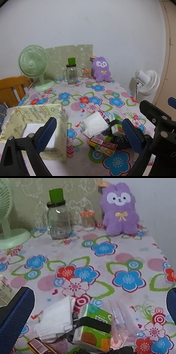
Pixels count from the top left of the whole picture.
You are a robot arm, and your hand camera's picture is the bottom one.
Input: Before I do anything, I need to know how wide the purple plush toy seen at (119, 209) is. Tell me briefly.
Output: Approximately 5.0 inches.
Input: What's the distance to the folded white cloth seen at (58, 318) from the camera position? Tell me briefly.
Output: Around 10.2 inches.
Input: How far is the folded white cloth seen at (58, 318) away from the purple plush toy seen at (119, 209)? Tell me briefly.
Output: 18.0 inches or so.
